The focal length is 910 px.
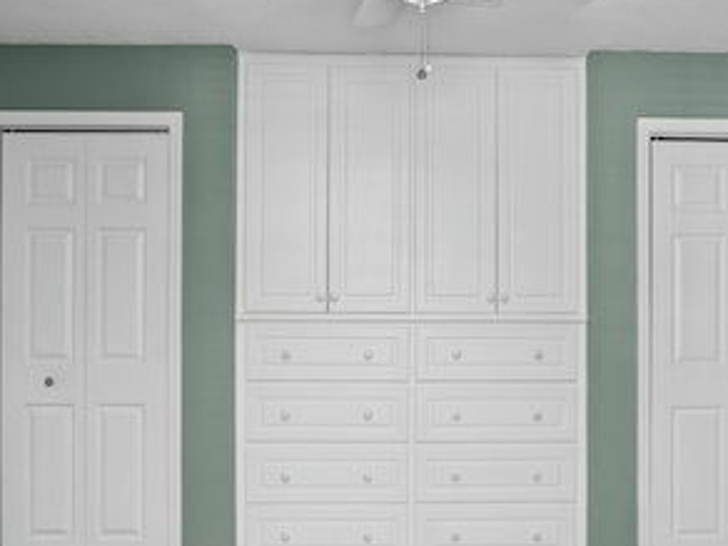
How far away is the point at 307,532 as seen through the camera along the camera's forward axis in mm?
4223

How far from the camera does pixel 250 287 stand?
424 cm

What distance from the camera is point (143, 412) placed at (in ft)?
13.8

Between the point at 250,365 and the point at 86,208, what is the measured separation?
104 cm

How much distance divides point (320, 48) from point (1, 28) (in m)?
1.38

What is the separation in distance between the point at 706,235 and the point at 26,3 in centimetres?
312

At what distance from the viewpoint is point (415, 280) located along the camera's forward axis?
4244 millimetres

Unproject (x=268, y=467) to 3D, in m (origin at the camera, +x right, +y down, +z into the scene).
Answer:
(-0.44, 0.91, 4.22)

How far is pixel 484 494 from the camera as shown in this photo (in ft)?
13.8

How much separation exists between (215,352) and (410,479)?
1.08 metres

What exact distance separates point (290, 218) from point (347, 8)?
1.04 meters

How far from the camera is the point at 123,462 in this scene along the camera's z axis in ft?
13.8

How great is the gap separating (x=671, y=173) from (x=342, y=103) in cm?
158

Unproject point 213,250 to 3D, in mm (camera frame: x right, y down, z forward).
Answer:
(-692, -101, 4226)

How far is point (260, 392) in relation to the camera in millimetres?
4236

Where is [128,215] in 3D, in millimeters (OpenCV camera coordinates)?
(-1079, -261, 4237)

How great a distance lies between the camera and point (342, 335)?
424 cm

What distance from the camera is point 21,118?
14.0 ft
